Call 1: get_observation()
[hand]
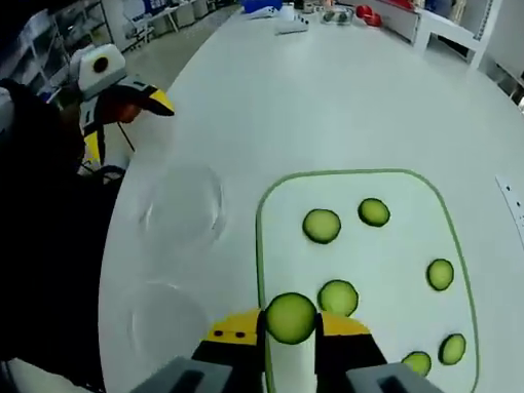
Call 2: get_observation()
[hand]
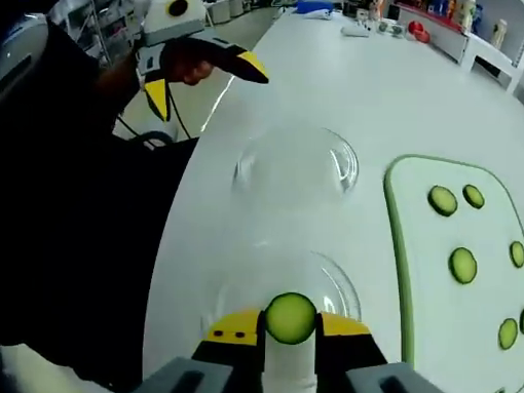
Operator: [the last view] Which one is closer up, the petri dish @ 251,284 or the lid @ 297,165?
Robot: petri dish
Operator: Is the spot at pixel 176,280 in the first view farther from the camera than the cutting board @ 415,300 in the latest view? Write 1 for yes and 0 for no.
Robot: 1
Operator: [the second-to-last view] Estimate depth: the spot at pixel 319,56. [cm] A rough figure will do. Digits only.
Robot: 41
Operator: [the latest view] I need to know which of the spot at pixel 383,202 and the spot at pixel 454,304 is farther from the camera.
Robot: spot at pixel 383,202
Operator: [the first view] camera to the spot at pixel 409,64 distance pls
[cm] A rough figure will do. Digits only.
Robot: 40
